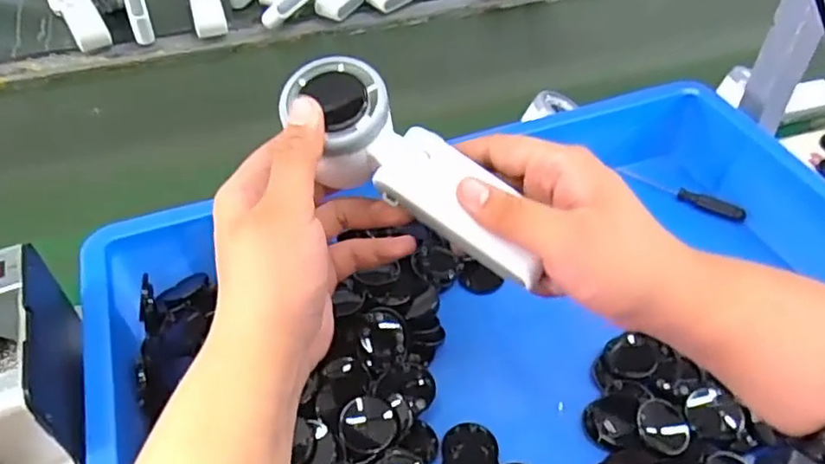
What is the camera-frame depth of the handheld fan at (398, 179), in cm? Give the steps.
Edge pixels: (290, 76), (534, 287)
Actual span across the line of sight ≈ 17.5 cm
Apparent span = √((534 − 290)² + (287 − 76)²) = 323 px
Focal length ≈ 630 px
Distance = focal length × actual span / apparent span = 630 × 17.5 / 323 = 34.1 cm
